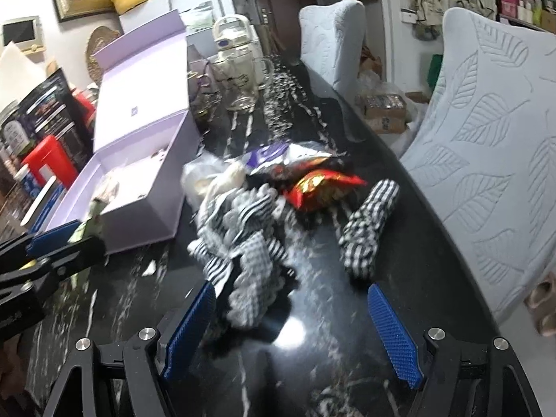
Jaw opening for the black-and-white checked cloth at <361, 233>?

about 2.6 centimetres

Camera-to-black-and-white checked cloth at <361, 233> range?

about 16.6 centimetres

